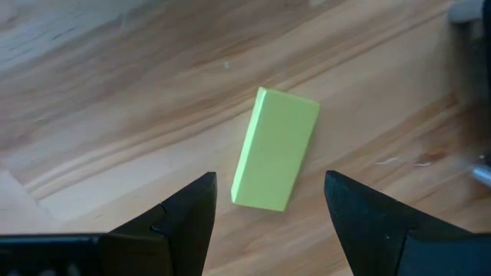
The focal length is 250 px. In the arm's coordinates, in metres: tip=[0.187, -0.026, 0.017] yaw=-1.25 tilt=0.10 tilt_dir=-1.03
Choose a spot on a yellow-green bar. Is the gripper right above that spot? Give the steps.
Yellow-green bar: at (275, 148)
Where the gripper would land: (264, 156)
Error right in the image ≈ 0.006 m
Error up in the image ≈ 0.004 m
Image right, in the arm's axes = (cos(yaw), sin(yaw)) = (cos(-1.25), sin(-1.25)) = (0.315, -0.949)
Image up, in the arm's axes = (-sin(yaw), cos(yaw)) = (0.949, 0.315)
Move = error right * image right + error up * image up = 0.006 * (0.315, -0.949) + 0.004 * (0.949, 0.315) = (0.006, -0.004) m
New position = tip + move = (0.187, -0.026) + (0.006, -0.004) = (0.193, -0.030) m
Length of the move = sqrt(0.006^2 + (-0.004)^2) = 0.007 m
Lined up (within 0.02 m)? 0.007 < 0.02, so yes
